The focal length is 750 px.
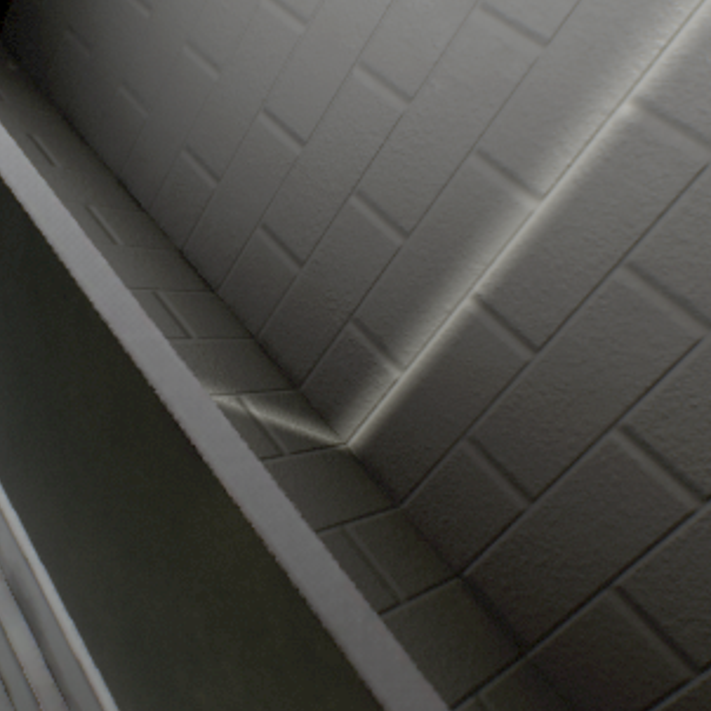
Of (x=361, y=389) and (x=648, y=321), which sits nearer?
(x=648, y=321)

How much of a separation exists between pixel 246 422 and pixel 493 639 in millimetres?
576

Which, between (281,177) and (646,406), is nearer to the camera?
(646,406)

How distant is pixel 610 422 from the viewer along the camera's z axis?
1317mm

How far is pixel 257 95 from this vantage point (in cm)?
171

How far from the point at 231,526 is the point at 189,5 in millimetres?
1606

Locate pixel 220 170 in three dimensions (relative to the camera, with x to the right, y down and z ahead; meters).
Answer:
(-0.33, -0.45, 1.78)

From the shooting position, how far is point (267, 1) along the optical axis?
169 cm

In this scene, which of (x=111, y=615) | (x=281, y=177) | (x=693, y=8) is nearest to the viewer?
(x=111, y=615)

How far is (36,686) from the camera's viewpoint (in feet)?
2.71

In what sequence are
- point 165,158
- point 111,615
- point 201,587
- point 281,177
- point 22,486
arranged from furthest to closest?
point 165,158, point 281,177, point 22,486, point 111,615, point 201,587

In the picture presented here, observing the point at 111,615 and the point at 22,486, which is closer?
the point at 111,615

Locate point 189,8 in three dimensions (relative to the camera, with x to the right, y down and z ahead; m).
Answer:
(-0.42, -0.87, 1.82)

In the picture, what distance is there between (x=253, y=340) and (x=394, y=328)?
361mm

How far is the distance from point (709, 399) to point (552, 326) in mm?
256

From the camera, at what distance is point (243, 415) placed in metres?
1.45

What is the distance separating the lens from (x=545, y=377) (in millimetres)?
1373

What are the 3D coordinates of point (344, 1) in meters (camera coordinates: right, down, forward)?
(-0.03, -0.73, 1.57)

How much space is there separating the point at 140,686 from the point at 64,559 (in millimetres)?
173

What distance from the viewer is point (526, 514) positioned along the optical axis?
140cm

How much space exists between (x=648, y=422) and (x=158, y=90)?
1.39 m

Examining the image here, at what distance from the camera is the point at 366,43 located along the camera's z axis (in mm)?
1549

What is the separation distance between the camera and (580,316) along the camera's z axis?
1.34 m
